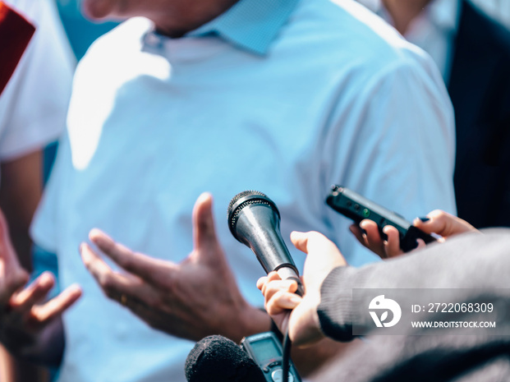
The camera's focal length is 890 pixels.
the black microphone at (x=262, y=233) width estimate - 4.3 cm.
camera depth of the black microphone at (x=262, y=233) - 91.7 cm.
